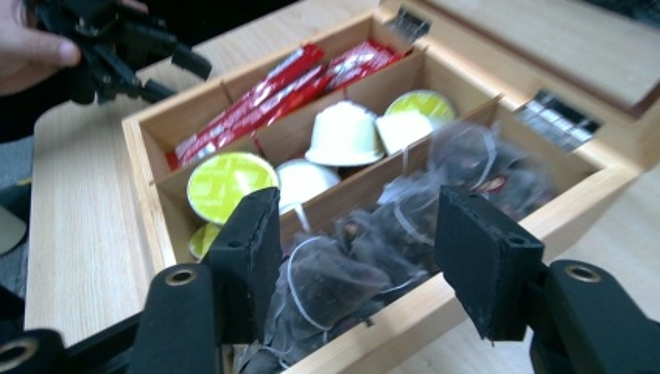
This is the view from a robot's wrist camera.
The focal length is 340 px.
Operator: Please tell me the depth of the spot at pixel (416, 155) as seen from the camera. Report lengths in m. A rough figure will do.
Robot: Roughly 0.20 m
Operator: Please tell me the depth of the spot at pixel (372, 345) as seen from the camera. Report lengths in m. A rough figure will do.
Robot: Roughly 0.14 m
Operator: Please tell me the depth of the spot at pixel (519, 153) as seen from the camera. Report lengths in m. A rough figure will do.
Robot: Roughly 0.19 m
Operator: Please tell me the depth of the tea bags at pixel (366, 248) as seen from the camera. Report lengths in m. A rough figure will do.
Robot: Roughly 0.18 m
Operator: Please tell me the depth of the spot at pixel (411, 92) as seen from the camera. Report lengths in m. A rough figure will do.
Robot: Roughly 0.24 m
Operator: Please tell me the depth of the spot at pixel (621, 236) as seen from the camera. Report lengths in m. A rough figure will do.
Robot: Roughly 0.22 m
